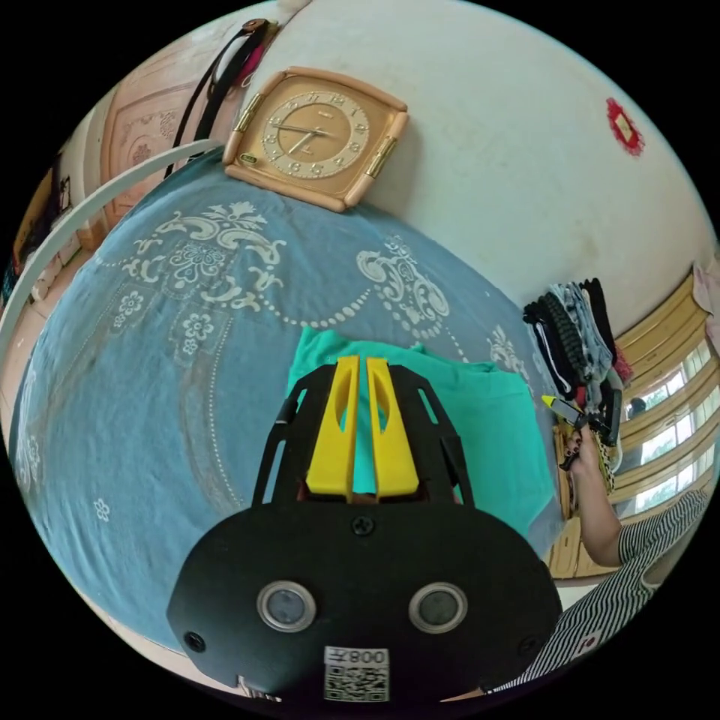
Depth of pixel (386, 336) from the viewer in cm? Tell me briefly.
The estimated depth of pixel (386, 336) from the camera is 39.2 centimetres.
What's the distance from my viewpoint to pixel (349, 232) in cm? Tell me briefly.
Along the camera's viewing axis, pixel (349, 232) is 49.7 centimetres out.
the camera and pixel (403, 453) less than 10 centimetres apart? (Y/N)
Y
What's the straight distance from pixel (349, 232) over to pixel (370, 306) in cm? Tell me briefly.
Straight-line distance, pixel (349, 232) to pixel (370, 306): 25.9 centimetres.
